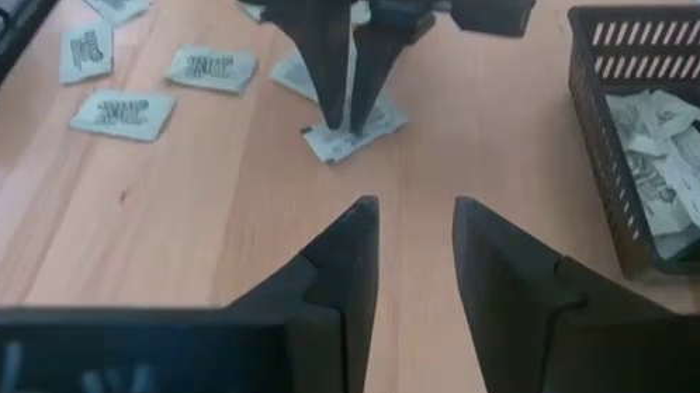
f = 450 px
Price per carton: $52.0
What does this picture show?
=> A dark robot gripper is reaching down to small white packets with dark printing on a wooden surface, seen from between another pair of dark gripper fingers.
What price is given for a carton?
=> The price per carton is $52.0.
Say the depth of the black bin near (692,145). Give it in inches.
=> The range from the camera to the black bin near (692,145) is 9.8 in.
Left or right of the claw is the black bin near (692,145)?
=> Aligning the TCP with the black bin near (692,145) requires a shift to the right.
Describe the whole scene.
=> Several small, pale packets with dark printing lie scattered on a light wooden surface, and a dark gripper at the top is touching one of them. On the right is a black slotted basket holding more of the packets. The two dark fingers of the camera's own gripper fill the lower part of the view.
